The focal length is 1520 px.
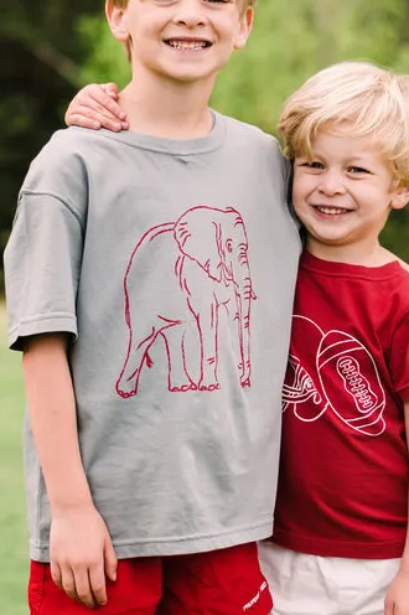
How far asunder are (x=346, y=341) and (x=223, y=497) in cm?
34

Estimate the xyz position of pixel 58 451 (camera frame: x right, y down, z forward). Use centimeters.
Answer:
(-22, 22, 233)

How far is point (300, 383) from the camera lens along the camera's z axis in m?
2.56

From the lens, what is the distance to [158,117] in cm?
245

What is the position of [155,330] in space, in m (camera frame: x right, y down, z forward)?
(-0.08, 0.04, 2.37)

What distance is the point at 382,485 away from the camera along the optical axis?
8.34ft

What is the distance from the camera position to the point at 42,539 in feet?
7.80

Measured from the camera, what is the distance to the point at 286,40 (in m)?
15.3

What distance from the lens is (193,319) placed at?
2.40 metres

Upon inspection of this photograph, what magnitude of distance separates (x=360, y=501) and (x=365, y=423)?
131 mm

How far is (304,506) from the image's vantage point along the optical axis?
2.56 m

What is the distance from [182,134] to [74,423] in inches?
19.8

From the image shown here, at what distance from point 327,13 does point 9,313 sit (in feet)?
44.9

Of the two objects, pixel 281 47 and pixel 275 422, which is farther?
pixel 281 47

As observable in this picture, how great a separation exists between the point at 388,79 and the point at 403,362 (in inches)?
19.4

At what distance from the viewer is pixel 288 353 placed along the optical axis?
2.55 meters

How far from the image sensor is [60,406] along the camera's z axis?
2.33 m

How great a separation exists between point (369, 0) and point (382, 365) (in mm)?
14093

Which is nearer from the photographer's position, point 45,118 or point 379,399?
point 379,399

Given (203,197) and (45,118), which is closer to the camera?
(203,197)

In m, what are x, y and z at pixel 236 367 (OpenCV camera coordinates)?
(0.05, 0.10, 2.44)
